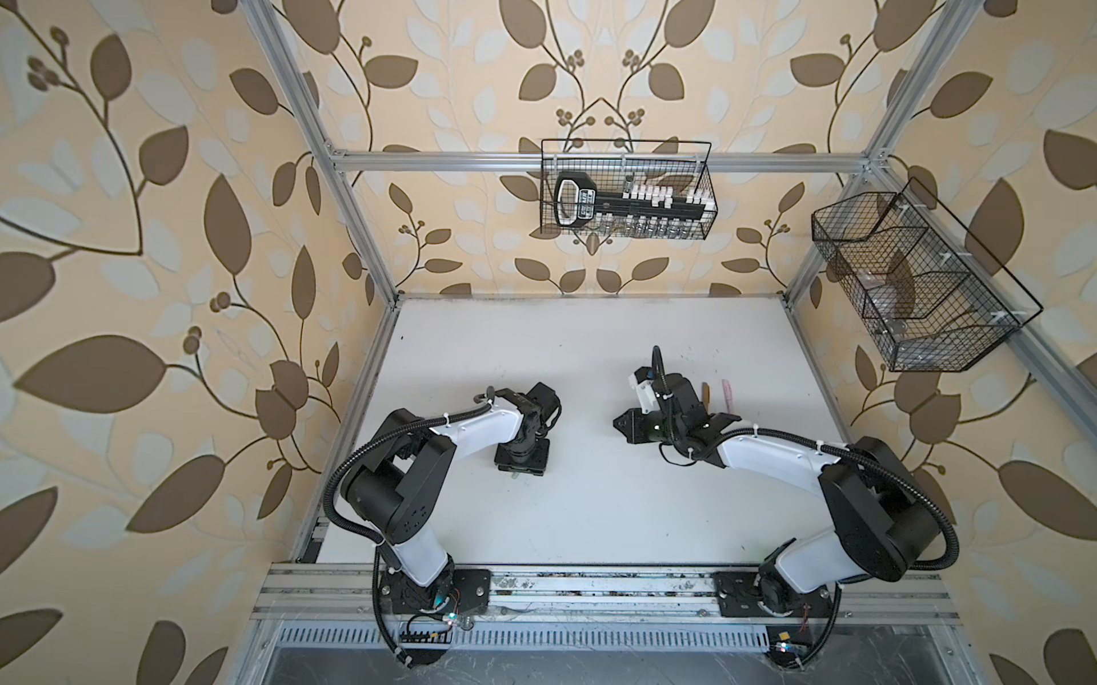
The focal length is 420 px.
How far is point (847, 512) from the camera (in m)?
0.448
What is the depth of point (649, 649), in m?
0.702
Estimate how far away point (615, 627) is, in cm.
71.9
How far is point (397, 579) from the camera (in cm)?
75.9
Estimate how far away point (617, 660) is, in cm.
69.2
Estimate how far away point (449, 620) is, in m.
0.717
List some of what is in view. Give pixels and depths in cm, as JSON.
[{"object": "aluminium base rail", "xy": [553, 608], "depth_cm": 74.0}]
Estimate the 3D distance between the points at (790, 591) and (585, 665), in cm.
34.7
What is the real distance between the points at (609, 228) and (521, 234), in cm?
30.0
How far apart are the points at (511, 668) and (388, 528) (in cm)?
41.8
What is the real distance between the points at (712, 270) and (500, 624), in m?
0.984
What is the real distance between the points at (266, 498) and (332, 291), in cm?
45.6
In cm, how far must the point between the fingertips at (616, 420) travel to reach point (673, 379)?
21.1
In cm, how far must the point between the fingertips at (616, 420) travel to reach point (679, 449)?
21.9
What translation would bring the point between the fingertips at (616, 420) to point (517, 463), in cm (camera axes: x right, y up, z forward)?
-20.2, -6.4, -9.1
